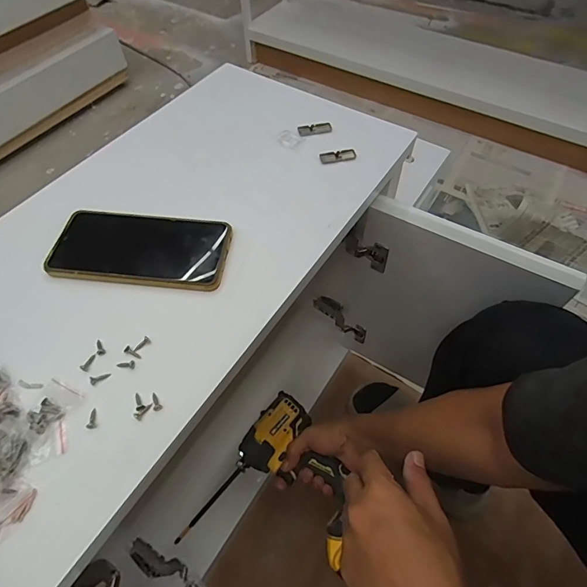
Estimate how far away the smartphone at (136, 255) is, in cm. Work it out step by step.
Opposite edges: (53, 244), (226, 258)
Actual size across the view: about 17.4 cm
Size in the image = sqrt((226 - 53)^2 + (258 - 244)^2) = 174 px
Focal length: about 410 px
Distance = focal length * actual size / size in the image = 410 * 17.4 / 174 = 41.0 cm
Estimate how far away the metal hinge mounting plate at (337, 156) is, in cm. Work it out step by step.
Opposite edges: (319, 159), (356, 154)
Actual size across the view: about 4.5 cm
Size in the image = sqrt((356 - 319)^2 + (159 - 154)^2) = 37 px
Distance = focal length * actual size / size in the image = 410 * 4.5 / 37 = 49.9 cm
